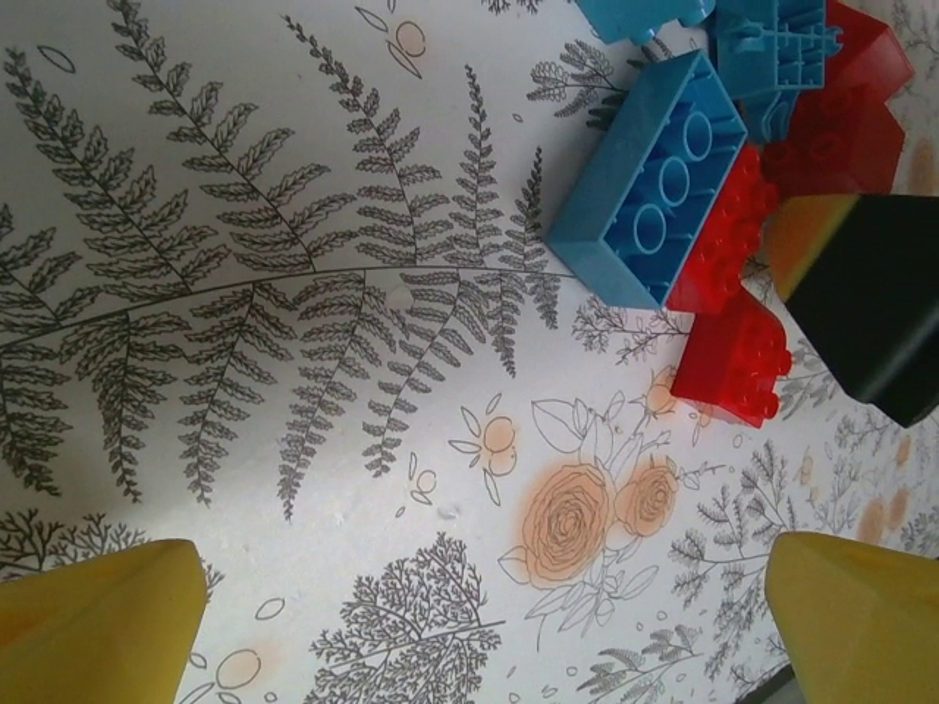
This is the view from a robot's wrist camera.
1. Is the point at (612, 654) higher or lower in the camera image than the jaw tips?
The point at (612, 654) is lower in the camera image.
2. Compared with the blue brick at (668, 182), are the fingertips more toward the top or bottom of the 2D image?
The fingertips are closer to the bottom edge than the blue brick at (668, 182).
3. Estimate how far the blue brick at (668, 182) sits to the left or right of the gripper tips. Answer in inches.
Roughly 2.0 in to the right.
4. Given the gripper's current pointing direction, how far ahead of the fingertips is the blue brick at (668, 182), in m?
Still 0.092 m.
